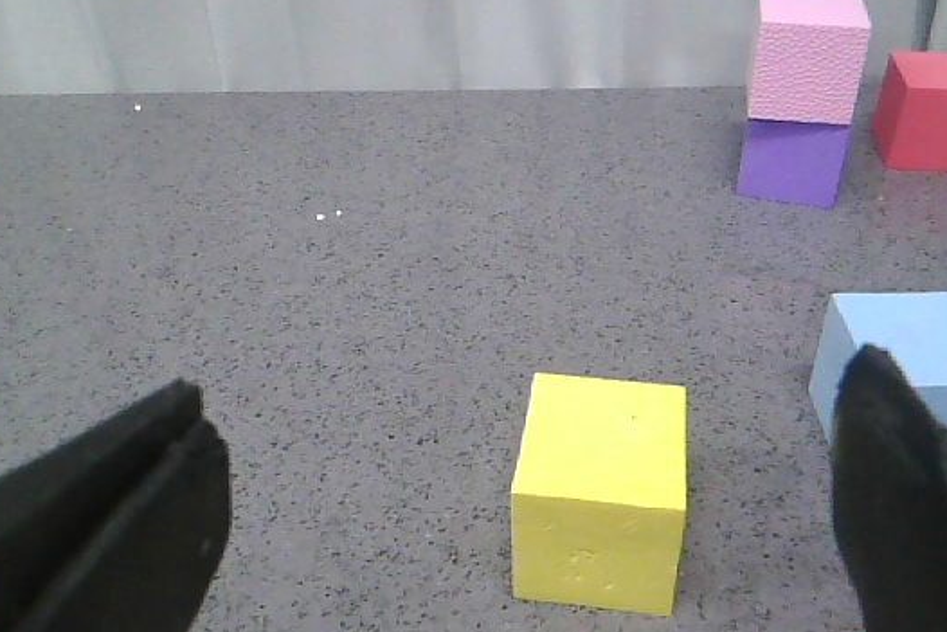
> For someone standing across from the camera and looking straight back at it, is the yellow cube at pixel x=600, y=472 to the right or left of the blue block at pixel x=933, y=332?
1) right 2) left
1)
> Starting your eye at the blue block at pixel x=933, y=332 in the image and moving it to the yellow cube at pixel x=600, y=472, does your gaze move left or right?
1) left 2) right
1)
